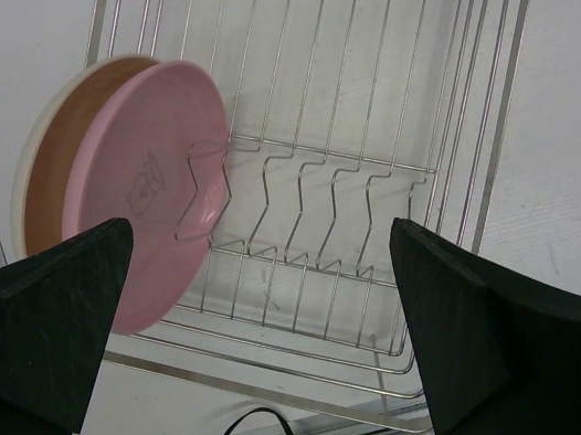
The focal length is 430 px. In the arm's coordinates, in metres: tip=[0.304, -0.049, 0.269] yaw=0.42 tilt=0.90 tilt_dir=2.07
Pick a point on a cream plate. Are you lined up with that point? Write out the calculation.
Cream plate: pixel (41, 173)
Going straight down, the gripper lands at: (297, 198)
Error right in the image ≈ -0.129 m
Error up in the image ≈ 0.021 m
Image right, in the arm's axes = (cos(yaw), sin(yaw)) = (cos(0.42), sin(0.42)) = (0.913, 0.408)
Image up, in the arm's axes = (-sin(yaw), cos(yaw)) = (-0.408, 0.913)
Move = error right × image right + error up × image up = -0.129 × (0.913, 0.408) + 0.021 × (-0.408, 0.913) = (-0.126, -0.033) m
New position = tip + move = (0.304, -0.049) + (-0.126, -0.033) = (0.178, -0.082) m
Distance to move = √((-0.126)² + (-0.033)²) = 0.130 m
Lined up (within 0.02 m)? 0.130 ≥ 0.02, so no
